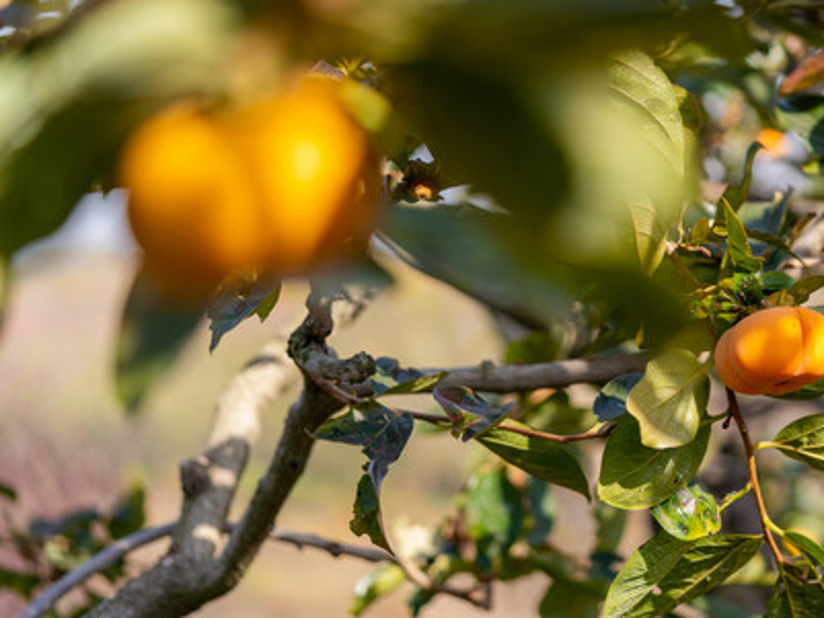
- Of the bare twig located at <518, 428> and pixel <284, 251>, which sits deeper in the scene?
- Probably the bare twig located at <518, 428>.
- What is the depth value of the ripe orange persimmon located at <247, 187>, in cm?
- 47.6 centimetres or so.
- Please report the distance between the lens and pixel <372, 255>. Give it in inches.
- It's about 19.9 inches away.
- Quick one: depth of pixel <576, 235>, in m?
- 0.459 metres or so.
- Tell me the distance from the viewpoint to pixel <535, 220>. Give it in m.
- Its depth is about 0.457 metres.
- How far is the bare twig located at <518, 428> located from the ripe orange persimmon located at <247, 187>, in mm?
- They're about 449 millimetres apart.
